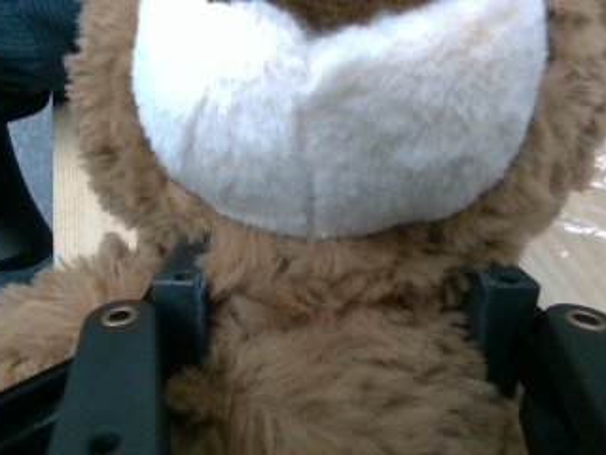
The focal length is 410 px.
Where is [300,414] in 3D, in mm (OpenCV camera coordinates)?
(-1, 34, 75)

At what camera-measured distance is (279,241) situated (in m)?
0.082

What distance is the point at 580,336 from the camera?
6.8 cm

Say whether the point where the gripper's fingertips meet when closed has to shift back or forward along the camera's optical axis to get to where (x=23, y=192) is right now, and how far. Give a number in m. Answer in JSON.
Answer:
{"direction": "forward", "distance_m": 0.261}

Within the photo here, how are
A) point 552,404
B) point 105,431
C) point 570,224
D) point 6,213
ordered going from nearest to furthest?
point 105,431 < point 552,404 < point 570,224 < point 6,213

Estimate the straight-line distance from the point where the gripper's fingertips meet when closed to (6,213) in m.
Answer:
0.375

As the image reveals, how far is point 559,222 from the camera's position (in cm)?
20.8

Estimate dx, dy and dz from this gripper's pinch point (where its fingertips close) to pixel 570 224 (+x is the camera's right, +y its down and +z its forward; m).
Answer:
(0.128, -0.008, 0.095)

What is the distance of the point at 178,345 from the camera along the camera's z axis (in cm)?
7.6

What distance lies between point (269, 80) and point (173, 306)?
0.043 metres

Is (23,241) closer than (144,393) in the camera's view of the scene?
No

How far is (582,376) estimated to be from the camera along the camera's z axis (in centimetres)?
5.9

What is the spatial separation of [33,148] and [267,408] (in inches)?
52.16

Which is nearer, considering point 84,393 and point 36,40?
point 84,393

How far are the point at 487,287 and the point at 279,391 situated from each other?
0.143ft

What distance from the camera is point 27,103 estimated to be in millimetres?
265

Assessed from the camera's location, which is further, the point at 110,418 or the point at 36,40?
the point at 36,40

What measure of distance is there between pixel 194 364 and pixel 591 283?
19.0 cm

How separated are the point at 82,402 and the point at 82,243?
0.190 m

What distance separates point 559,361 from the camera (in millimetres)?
64

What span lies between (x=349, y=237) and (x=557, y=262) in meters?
0.161

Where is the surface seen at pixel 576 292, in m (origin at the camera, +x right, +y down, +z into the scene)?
(0.123, 0.029, 0.190)

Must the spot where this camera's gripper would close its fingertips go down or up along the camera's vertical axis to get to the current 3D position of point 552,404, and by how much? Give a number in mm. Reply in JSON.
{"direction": "down", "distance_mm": 22}

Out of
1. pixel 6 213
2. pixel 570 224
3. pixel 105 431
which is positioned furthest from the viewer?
pixel 6 213

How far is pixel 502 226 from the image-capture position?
80 mm

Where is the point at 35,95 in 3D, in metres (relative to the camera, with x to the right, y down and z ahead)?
(-0.176, -0.086, 0.260)

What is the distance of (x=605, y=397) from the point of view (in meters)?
0.055
